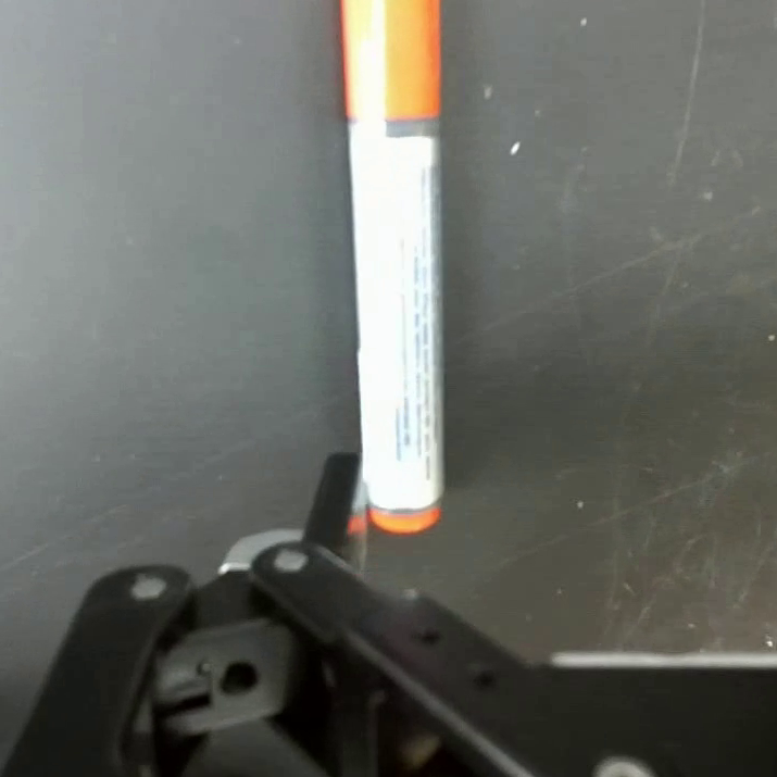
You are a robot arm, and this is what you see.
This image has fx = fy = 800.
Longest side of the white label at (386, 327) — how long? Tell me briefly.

I'd put the white label at (386, 327) at 3.2 inches.

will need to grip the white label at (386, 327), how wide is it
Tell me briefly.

Maybe 0.7 inches.

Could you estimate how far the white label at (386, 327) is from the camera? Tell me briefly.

The white label at (386, 327) sits about 6.6 inches away.

